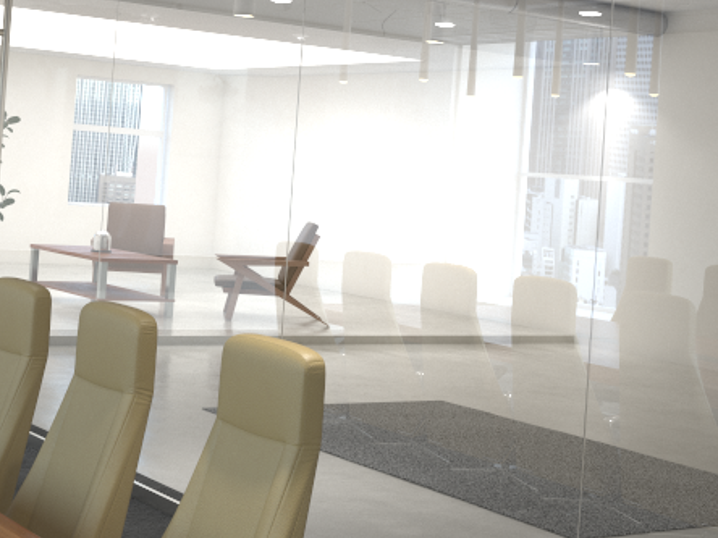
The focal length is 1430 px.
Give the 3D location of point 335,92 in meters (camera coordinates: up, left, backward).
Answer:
(0.82, 0.11, -6.65)

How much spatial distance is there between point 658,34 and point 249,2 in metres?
2.75

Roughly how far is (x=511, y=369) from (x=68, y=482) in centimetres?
190

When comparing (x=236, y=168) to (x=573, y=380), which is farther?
(x=236, y=168)

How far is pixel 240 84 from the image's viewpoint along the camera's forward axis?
24.0 ft

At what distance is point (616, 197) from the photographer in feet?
17.3

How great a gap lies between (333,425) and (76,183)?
3020 mm

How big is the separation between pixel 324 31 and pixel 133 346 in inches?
106

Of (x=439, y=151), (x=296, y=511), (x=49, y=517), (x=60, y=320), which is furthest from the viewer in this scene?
(x=60, y=320)

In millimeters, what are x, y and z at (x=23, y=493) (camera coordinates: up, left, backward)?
(-740, 1107, -4738)

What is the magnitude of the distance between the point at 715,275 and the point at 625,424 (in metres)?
0.66

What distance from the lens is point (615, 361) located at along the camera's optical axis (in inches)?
207

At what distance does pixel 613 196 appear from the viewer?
208 inches

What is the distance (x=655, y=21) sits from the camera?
5122 mm

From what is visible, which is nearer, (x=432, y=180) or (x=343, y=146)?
(x=432, y=180)

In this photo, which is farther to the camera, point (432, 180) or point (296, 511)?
point (432, 180)

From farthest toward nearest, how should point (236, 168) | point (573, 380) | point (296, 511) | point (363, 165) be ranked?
point (236, 168) > point (363, 165) > point (573, 380) > point (296, 511)

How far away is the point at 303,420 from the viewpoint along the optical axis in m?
3.87

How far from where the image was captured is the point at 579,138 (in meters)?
5.41

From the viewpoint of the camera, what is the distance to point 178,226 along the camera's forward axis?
7790 mm

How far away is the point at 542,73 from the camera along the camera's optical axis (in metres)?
5.57

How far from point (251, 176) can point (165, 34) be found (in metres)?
1.26

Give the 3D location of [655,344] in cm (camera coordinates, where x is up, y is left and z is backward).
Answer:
(-26, -102, -512)
